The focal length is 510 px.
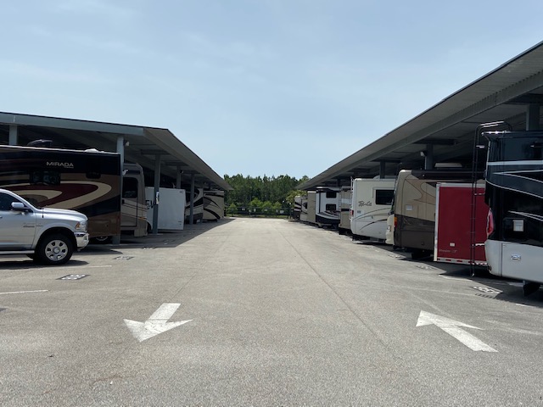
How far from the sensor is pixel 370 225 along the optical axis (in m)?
24.4

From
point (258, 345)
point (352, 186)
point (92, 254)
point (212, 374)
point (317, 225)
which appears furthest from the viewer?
point (317, 225)

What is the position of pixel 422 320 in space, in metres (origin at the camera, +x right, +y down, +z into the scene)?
(2.32, 1.80, 7.88)

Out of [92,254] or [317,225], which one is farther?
[317,225]

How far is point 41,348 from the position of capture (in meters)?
5.84

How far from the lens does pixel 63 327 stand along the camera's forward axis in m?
6.83

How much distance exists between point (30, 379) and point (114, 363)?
82 centimetres

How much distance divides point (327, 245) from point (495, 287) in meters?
11.9

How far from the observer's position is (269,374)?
5.13 meters

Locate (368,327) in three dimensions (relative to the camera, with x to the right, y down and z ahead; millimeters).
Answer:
(1370, 1753, 7219)

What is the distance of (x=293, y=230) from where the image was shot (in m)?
39.2

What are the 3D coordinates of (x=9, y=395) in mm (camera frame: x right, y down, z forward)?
(-2266, 1664, 4430)

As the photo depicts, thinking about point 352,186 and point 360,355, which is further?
point 352,186

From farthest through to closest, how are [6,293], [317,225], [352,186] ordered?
[317,225]
[352,186]
[6,293]

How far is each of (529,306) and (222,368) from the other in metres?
6.97

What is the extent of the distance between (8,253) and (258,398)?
10713 millimetres

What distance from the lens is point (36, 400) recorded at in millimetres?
4344

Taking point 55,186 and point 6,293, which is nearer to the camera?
point 6,293

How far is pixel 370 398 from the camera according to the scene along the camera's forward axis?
15.0 feet

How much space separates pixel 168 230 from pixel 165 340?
28.8 meters

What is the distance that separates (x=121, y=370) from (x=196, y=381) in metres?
0.82

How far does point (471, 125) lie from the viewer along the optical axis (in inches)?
821

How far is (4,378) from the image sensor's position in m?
4.84
